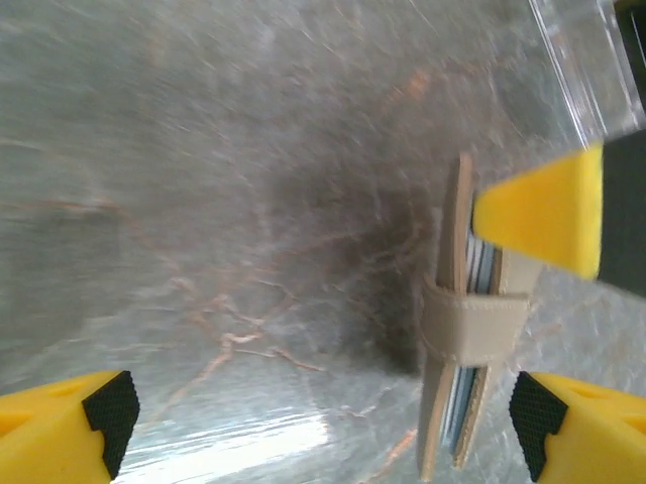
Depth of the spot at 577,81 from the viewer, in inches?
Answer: approx. 10.8 inches
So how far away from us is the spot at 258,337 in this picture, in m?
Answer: approx. 0.153 metres
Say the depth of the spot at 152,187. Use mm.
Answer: approx. 133 millimetres
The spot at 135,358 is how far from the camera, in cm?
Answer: approx. 13.0 centimetres
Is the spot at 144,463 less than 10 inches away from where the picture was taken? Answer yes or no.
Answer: yes
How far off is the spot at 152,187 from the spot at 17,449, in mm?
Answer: approx. 89 millimetres
